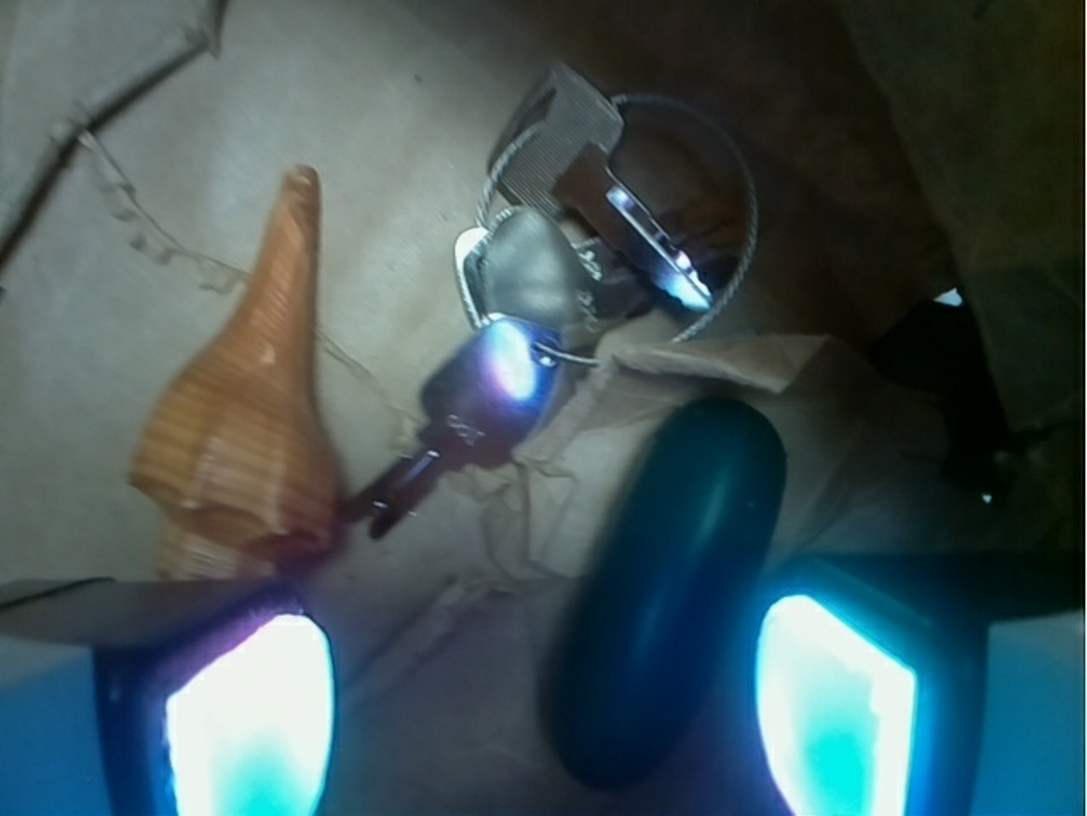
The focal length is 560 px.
### Do you know how wide the pickle at 670,587 is? I need it in centimeters. Use a full sentence.
The pickle at 670,587 has a width of 2.6 cm.

### So how long's the pickle at 670,587? I need it in centimeters. Use a full sentence.
The true length of the pickle at 670,587, not its pixel size, is 7.2 cm.

### The pickle at 670,587 to the keys at 571,272, how far? I need it in centimeters. Use a full sentence.
The direct distance between the pickle at 670,587 and the keys at 571,272 works out to 5.7 cm.

### What depth does the camera see the keys at 571,272 at? I need it in centimeters. Use a full sentence.
The camera is separated from the keys at 571,272 by 10.2 cm.

